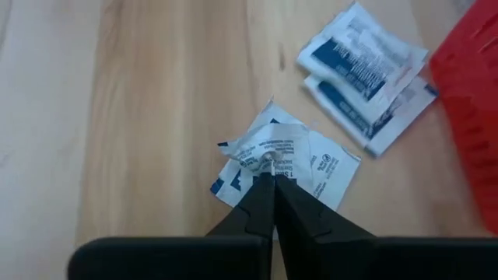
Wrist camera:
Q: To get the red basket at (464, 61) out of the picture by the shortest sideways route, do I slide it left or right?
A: right
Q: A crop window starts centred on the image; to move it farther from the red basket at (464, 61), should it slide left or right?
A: left
